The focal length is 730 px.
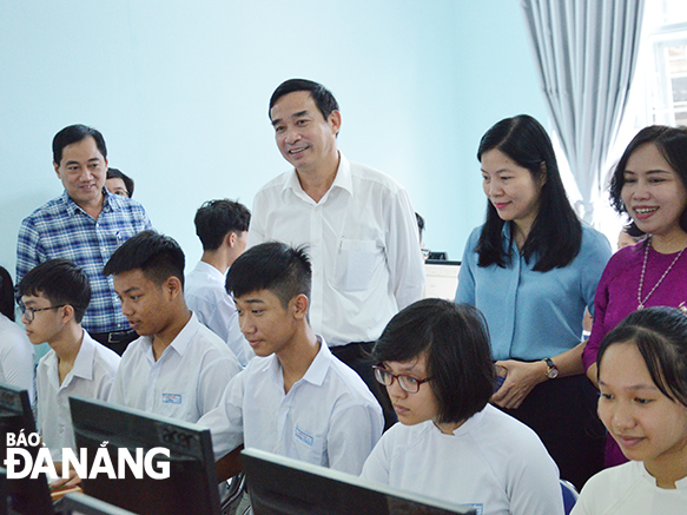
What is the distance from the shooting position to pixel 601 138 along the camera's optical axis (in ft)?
16.1

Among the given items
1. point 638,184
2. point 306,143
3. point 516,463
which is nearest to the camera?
point 516,463

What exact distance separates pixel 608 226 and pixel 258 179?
8.31 feet

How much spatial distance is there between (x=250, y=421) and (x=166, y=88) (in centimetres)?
251

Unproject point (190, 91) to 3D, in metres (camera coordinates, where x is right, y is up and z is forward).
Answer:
(-0.85, 0.92, 4.07)

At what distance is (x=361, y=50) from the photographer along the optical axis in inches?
203

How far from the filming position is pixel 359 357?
2419 mm

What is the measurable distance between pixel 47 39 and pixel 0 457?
2.59m

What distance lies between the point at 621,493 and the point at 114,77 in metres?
3.22

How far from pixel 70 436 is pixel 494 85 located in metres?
4.34

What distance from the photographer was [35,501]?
127cm

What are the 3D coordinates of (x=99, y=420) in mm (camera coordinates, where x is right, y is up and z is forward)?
(-436, -291, 1314)

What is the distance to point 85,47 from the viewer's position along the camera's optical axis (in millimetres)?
3610

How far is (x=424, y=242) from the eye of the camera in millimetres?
5842

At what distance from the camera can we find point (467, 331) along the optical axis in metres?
1.47

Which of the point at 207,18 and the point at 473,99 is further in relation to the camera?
the point at 473,99

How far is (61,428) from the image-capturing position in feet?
7.86

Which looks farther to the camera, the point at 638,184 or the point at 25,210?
the point at 25,210

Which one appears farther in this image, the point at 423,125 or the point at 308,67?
the point at 423,125

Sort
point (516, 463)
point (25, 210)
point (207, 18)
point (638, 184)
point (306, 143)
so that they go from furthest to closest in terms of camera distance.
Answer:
point (207, 18)
point (25, 210)
point (306, 143)
point (638, 184)
point (516, 463)

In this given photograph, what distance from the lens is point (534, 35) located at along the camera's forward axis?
5.08 m

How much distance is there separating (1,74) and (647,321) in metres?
3.04

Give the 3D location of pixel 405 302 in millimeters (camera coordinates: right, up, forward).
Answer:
(225, -161, 2626)
